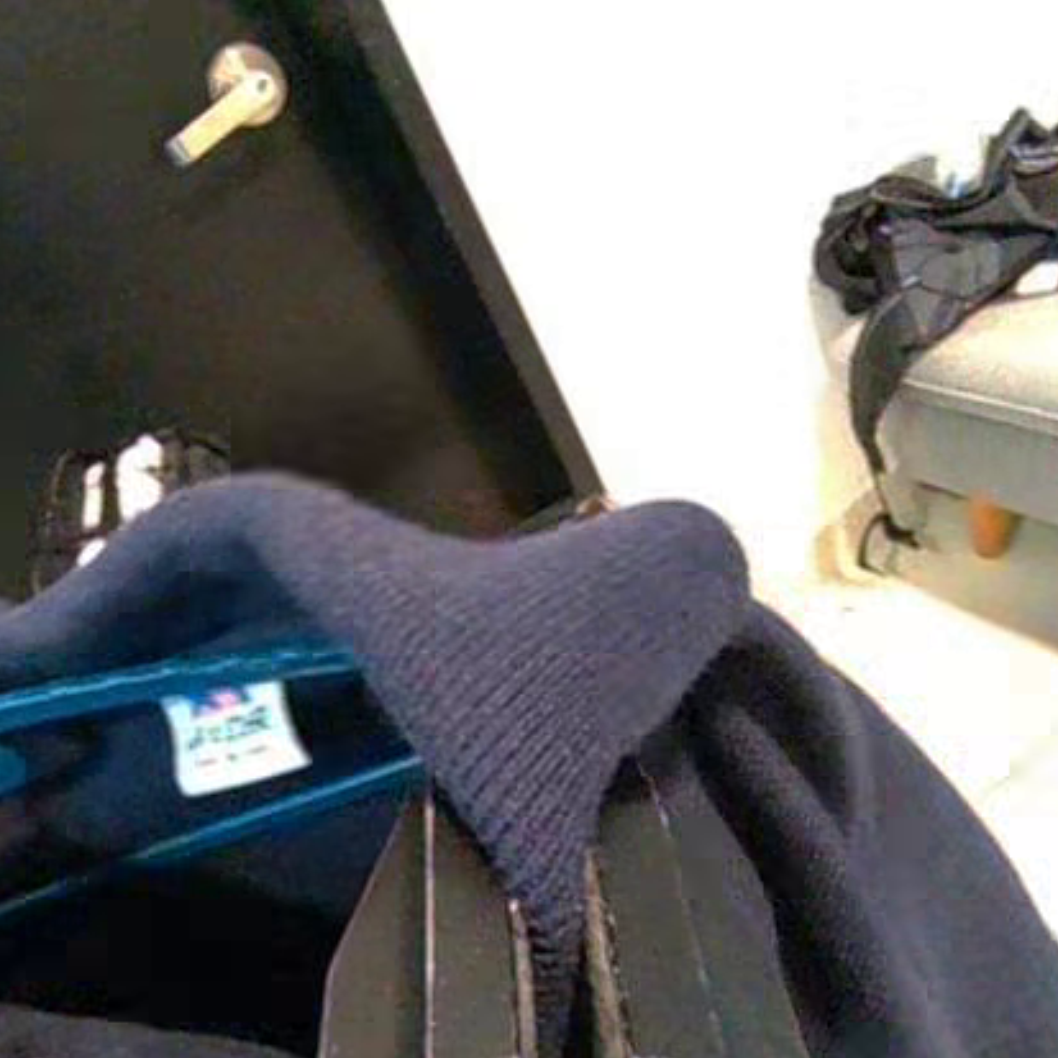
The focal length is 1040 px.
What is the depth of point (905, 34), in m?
1.059
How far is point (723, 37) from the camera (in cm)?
97.7
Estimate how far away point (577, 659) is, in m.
0.081
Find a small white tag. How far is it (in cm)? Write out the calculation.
Position in the image: (234, 733)
Opposite edges: (176, 748), (292, 727)
Span in the image = sqrt((292 - 176)^2 + (748 - 727)^2) = 118 px
True span: about 1.7 cm
Depth = focal length * true span / span in the image = 1040 * 1.7 / 118 = 15.0 cm
